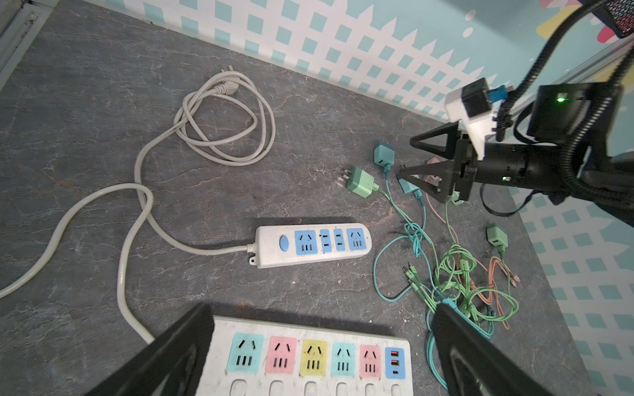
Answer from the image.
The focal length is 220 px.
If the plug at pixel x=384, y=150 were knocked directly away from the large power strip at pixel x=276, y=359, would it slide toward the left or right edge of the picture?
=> right
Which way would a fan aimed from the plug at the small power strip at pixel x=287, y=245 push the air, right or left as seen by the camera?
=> left
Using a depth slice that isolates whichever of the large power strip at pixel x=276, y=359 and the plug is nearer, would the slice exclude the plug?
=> yes
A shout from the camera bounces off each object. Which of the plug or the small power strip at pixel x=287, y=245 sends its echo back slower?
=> the plug
